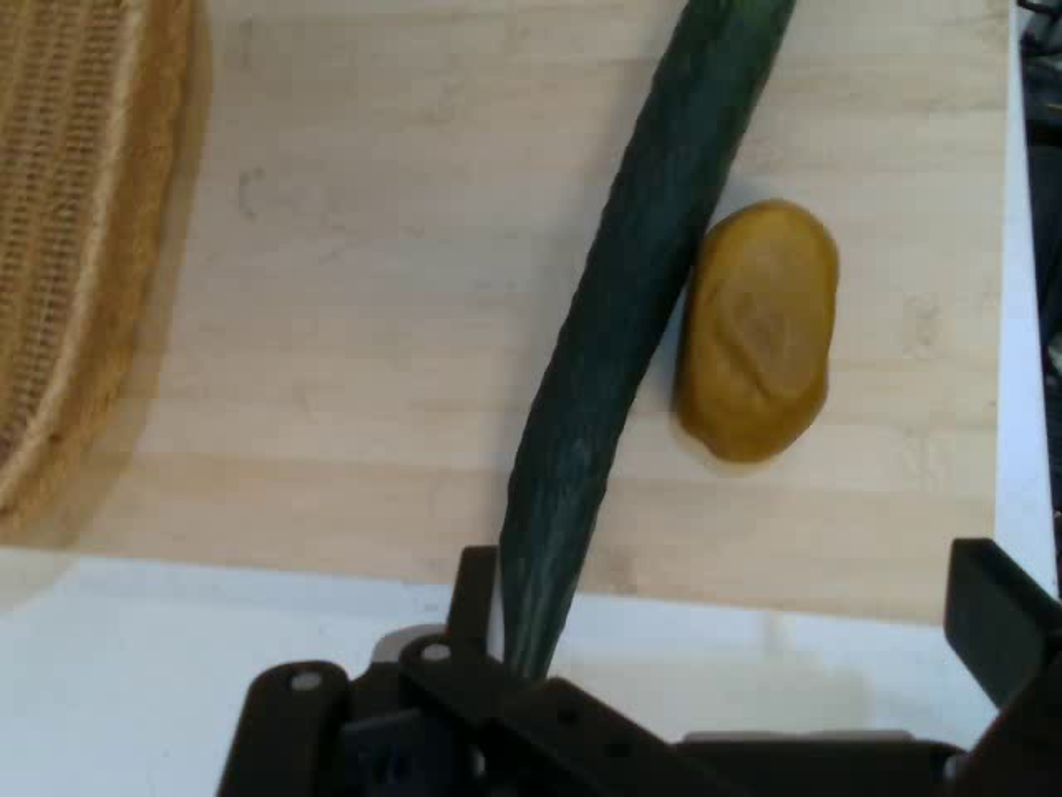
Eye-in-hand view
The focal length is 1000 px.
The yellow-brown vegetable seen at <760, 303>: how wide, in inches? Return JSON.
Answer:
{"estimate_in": 1.9}
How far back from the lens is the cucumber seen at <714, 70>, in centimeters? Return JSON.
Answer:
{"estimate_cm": 36.6}
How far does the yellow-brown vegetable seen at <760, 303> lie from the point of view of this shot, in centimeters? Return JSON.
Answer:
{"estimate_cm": 34.1}
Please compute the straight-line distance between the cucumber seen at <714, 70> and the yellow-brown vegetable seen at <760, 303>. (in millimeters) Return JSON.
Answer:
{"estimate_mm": 91}
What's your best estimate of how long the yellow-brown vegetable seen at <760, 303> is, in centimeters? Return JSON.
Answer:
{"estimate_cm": 9.1}
